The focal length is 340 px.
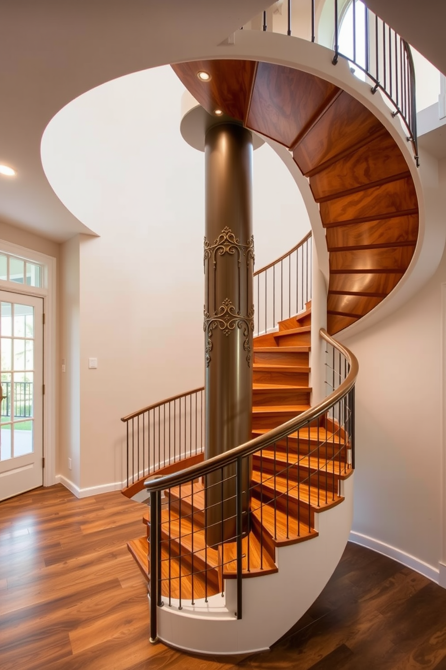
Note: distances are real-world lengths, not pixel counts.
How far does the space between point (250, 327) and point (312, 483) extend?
3.88 ft

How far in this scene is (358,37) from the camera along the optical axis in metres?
3.14

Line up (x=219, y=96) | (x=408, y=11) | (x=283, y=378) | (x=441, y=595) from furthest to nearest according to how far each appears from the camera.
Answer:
(x=283, y=378) > (x=441, y=595) > (x=219, y=96) > (x=408, y=11)

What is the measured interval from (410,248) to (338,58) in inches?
57.2

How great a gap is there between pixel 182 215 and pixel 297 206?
1.61 metres

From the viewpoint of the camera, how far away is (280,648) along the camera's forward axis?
74.2 inches

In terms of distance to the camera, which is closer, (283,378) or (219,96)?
(219,96)

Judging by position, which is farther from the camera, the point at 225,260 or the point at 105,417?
the point at 105,417

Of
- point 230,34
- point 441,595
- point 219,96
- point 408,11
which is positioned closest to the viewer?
point 408,11

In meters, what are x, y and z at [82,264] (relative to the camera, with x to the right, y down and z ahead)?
(-1.52, -0.76, 3.65)

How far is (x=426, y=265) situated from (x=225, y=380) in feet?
5.62

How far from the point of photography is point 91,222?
11.8ft

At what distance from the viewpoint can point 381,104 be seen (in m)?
1.71

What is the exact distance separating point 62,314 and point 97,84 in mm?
2904

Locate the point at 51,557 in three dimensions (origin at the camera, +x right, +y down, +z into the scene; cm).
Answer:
(-131, 170, 260)

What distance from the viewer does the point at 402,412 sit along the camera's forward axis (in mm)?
2826

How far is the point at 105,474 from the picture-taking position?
3.72 metres

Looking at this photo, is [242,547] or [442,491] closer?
[242,547]

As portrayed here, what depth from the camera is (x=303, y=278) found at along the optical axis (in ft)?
15.4

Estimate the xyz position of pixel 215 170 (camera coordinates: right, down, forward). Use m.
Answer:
(-0.05, -1.17, 2.42)

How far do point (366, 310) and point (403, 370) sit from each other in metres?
0.60

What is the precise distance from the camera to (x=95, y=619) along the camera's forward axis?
2012 mm

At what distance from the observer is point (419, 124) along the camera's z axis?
2232 mm
